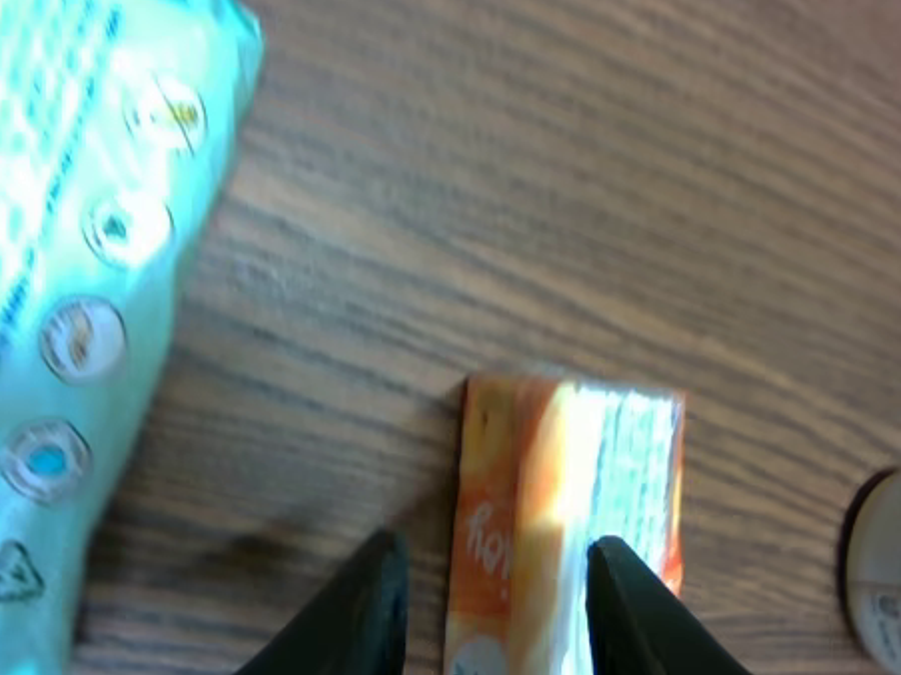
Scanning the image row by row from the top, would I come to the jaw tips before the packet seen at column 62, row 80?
No.
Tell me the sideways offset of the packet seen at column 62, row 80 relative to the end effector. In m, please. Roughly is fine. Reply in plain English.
The off-center distance of the packet seen at column 62, row 80 from the gripper centerline is 0.07 m to the left.
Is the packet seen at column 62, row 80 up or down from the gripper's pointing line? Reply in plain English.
To aim directly at the packet seen at column 62, row 80, the end effector must shift, in its own frame, up.
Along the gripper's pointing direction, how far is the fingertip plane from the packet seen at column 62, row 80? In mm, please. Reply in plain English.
The remaining forward travel before the fingers are even with the packet seen at column 62, row 80 is 32 mm.
